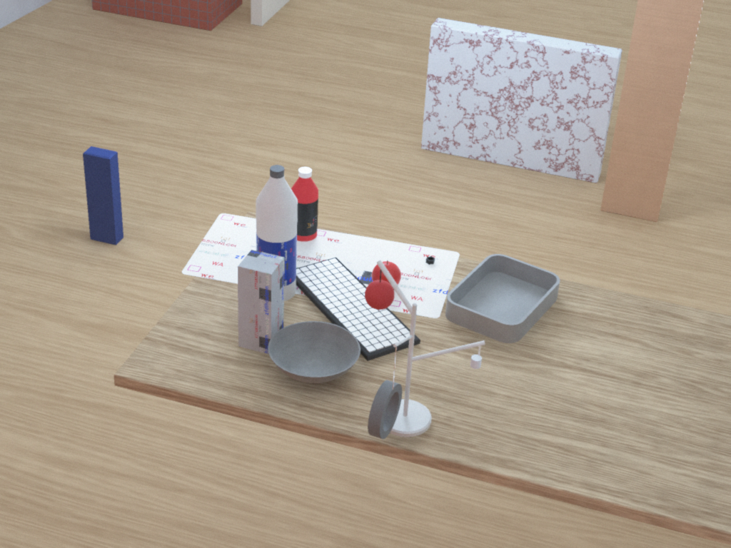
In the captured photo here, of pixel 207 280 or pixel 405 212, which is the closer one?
pixel 207 280

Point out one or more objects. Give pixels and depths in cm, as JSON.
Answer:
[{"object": "box", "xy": [260, 300], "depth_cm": 248.7}]

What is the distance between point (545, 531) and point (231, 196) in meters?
1.916

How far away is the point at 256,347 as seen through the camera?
255.7cm

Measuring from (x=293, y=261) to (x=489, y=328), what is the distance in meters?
0.447

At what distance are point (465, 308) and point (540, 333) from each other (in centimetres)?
17.5

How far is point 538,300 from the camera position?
2.763 metres

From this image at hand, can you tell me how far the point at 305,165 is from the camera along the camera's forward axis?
15.709ft

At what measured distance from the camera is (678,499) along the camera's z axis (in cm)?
225.5

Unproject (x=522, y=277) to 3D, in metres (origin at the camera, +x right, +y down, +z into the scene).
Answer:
(0.359, 0.009, 2.823)

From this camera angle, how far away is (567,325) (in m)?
2.692

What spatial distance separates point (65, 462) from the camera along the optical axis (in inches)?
131.59

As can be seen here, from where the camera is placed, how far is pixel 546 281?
279.0 centimetres

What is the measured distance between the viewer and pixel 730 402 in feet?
8.189

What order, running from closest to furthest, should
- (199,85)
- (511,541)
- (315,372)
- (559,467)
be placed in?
(559,467) → (315,372) → (511,541) → (199,85)

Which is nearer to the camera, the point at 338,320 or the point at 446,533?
the point at 338,320

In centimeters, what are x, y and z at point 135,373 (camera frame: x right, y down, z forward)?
(-46.3, 20.0, 248.2)

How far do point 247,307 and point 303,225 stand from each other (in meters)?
0.441
